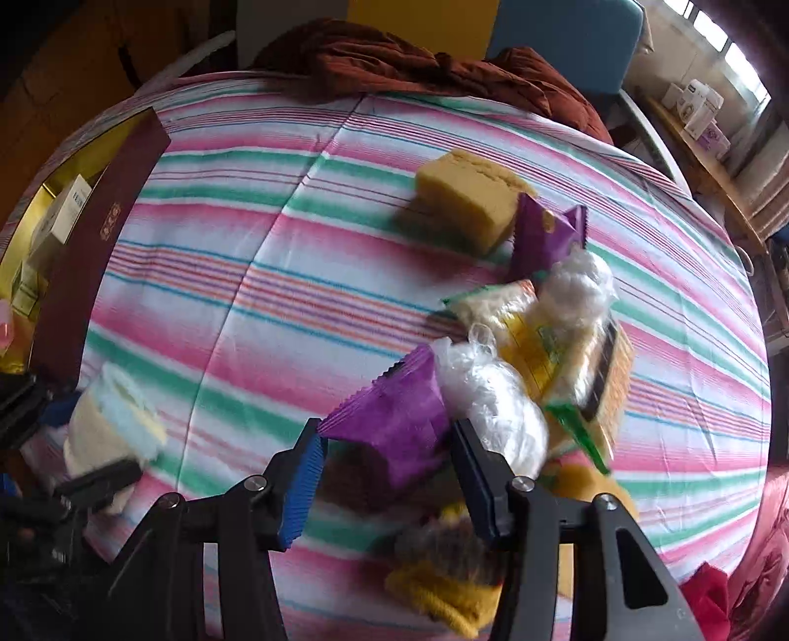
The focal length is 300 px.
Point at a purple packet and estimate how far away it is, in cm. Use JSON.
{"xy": [400, 424], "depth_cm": 10.9}
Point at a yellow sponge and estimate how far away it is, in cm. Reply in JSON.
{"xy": [469, 197], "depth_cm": 15.5}
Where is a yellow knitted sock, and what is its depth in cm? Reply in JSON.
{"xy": [444, 587], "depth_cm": 8.8}
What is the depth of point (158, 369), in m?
0.14
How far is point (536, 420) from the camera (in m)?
0.12
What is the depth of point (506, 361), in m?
0.14
